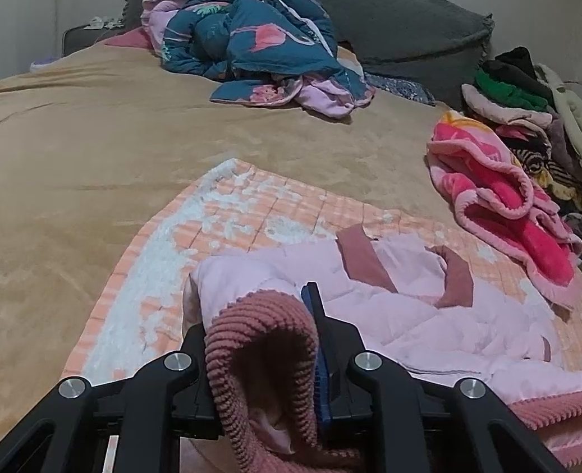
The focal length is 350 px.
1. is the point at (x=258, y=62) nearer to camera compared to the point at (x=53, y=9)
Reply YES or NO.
YES
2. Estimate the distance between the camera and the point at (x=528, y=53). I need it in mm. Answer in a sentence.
In camera coordinates, the point at (x=528, y=53) has a depth of 1426mm.
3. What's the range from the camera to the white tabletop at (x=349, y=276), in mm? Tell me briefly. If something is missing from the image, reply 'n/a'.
n/a
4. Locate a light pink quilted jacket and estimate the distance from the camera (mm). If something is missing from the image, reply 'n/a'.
(x=426, y=305), 385mm
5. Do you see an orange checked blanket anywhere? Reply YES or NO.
YES
